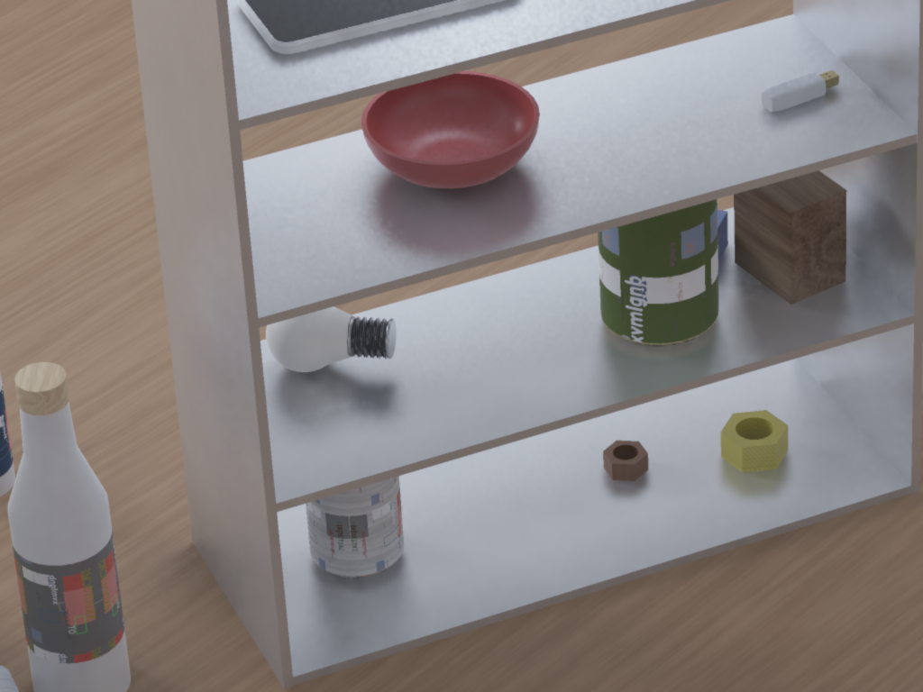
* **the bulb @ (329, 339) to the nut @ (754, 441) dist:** 0.3 meters.
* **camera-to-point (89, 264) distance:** 2.8 meters.
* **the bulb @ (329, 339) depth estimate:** 2.4 meters.
